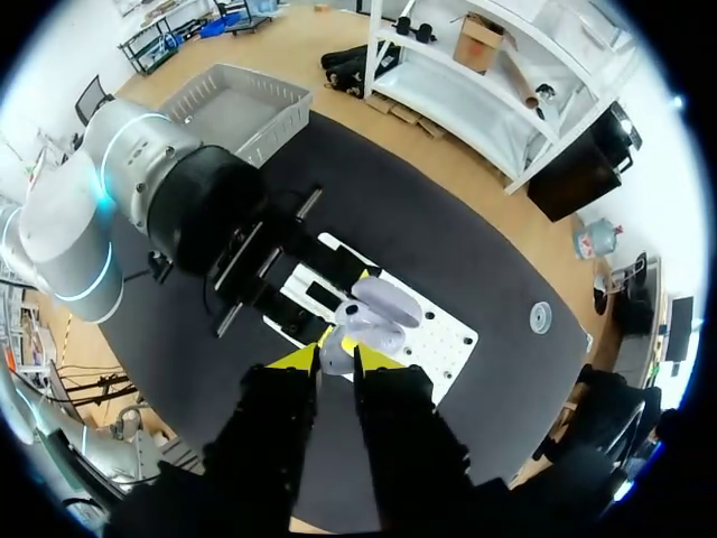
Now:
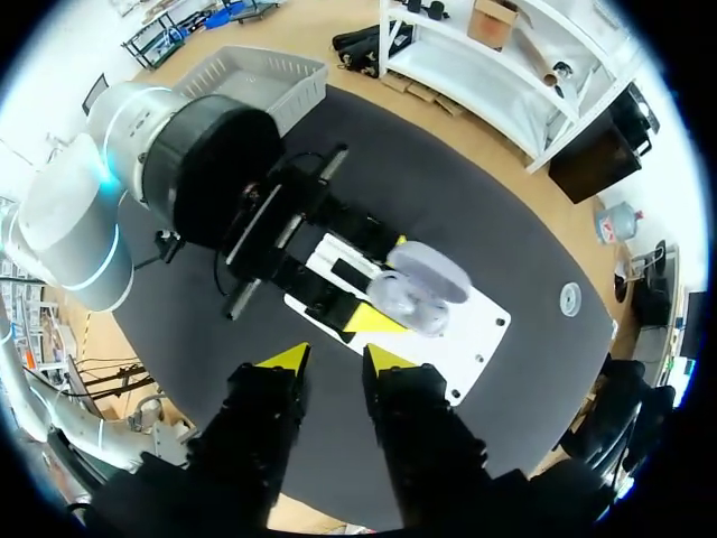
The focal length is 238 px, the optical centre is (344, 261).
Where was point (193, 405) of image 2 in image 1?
[177, 416]
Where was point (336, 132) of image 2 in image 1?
[316, 160]
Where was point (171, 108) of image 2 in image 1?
[167, 141]
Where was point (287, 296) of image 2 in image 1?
[265, 318]
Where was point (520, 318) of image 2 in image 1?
[488, 337]
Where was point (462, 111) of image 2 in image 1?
[443, 133]
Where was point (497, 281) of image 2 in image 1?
[465, 303]
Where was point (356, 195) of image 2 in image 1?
[333, 222]
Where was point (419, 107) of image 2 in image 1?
[400, 128]
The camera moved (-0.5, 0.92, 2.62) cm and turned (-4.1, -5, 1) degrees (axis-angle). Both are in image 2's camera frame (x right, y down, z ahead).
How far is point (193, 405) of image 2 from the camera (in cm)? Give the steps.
In image 1: (177, 416)
Lens distortion: too large to triangulate
Depth by eye: about 29.6 cm
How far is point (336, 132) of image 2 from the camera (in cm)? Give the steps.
In image 1: (316, 160)
Lens distortion: too large to triangulate
Depth by eye: about 34.8 cm
